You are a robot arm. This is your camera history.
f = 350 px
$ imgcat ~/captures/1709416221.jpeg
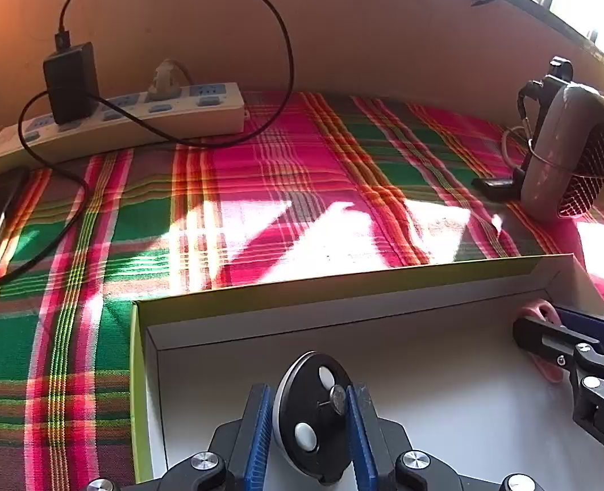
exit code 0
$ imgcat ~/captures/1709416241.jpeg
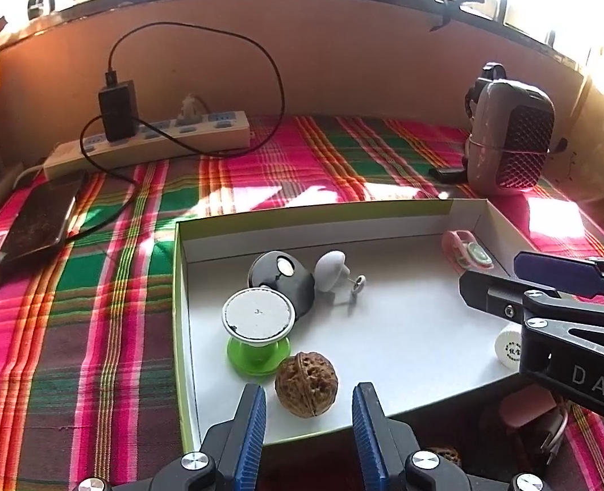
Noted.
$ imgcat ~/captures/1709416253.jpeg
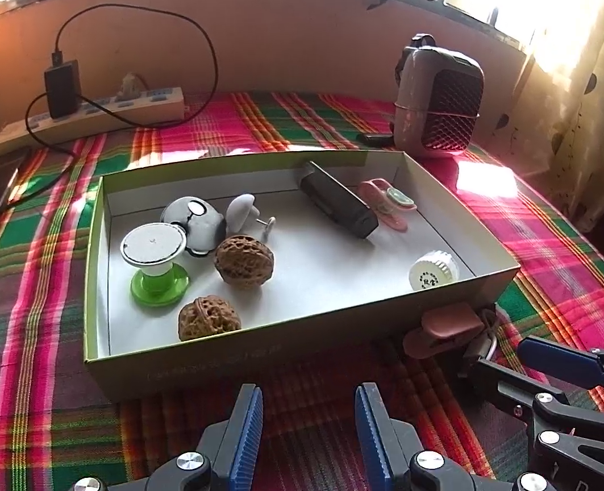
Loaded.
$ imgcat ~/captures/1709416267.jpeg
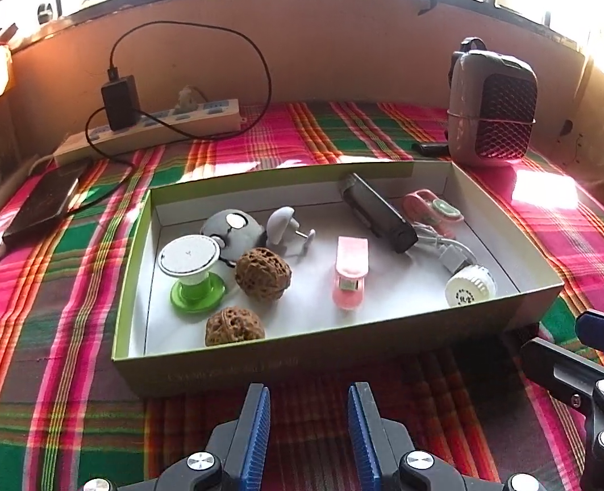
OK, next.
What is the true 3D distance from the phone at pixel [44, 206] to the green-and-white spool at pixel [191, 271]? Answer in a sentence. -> They're about 240 millimetres apart.
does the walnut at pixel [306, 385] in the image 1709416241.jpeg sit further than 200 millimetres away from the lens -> no
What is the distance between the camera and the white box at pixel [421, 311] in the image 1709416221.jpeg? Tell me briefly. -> Roughly 169 millimetres from the viewpoint.
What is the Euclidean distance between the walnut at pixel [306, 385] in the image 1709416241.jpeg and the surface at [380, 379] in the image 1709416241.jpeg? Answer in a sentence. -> The distance is about 50 millimetres.
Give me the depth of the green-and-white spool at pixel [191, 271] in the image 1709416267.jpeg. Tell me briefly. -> Roughly 170 millimetres from the viewpoint.
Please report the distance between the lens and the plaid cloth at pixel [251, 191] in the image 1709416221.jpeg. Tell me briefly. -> Looks like 227 millimetres.
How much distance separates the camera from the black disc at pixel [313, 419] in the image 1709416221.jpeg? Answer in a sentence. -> I'd say 99 millimetres.
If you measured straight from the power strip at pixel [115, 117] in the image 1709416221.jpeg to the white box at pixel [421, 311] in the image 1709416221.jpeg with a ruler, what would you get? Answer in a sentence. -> It comes to 271 millimetres.
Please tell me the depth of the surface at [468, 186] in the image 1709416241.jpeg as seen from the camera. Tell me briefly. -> Estimated at 367 millimetres.
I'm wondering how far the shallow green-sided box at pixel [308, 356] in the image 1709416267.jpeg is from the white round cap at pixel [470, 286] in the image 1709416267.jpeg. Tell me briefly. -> Roughly 96 millimetres.
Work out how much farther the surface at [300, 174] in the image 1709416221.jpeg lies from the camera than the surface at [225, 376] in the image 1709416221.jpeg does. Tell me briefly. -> About 117 millimetres.
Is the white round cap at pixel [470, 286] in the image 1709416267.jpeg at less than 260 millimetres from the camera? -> yes
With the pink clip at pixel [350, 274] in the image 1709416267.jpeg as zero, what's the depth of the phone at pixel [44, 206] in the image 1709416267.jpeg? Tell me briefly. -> 105 millimetres more distance.
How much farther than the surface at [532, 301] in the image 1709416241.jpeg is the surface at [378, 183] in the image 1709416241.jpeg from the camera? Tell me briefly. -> 228 millimetres, approximately.
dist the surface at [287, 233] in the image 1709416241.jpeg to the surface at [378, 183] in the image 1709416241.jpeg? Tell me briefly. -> Around 139 millimetres.
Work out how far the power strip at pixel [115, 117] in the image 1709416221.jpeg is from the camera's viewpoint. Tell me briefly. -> 250 millimetres, roughly.
